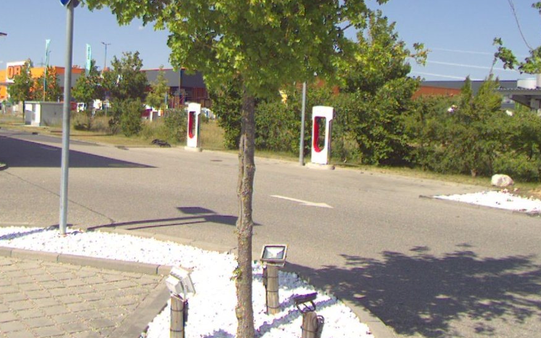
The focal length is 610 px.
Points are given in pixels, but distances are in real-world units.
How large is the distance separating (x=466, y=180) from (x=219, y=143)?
41.0 ft

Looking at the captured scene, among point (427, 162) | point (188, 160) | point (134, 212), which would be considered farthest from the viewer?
point (427, 162)

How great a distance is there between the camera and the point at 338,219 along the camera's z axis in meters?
8.68

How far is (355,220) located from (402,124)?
12.1 meters

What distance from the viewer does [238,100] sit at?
3.78 m

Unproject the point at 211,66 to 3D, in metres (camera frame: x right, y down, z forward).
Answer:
(-0.38, -0.63, 3.84)

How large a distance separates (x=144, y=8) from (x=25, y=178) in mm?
7766

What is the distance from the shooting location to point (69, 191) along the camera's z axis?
9.39m

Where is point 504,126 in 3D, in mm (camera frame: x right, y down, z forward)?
(5998, -1123, 17362)

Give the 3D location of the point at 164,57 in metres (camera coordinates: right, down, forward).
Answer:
(-0.65, -0.66, 3.68)

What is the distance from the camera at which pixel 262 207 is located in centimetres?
923

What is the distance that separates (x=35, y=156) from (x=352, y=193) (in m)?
8.42

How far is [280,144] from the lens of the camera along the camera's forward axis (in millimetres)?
25610

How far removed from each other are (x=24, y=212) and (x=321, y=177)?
917cm

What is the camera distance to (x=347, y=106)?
21.3m

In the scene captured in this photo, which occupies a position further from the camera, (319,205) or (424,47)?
(319,205)

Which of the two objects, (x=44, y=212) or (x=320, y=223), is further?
(x=320, y=223)

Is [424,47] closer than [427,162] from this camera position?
Yes

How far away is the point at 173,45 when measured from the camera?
12.0 ft

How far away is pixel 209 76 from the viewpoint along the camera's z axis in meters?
3.69

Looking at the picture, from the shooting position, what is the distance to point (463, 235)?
845cm

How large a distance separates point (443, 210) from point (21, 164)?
8.75m

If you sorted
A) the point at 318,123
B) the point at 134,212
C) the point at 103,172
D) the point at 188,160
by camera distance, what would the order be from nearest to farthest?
the point at 134,212 < the point at 103,172 < the point at 188,160 < the point at 318,123
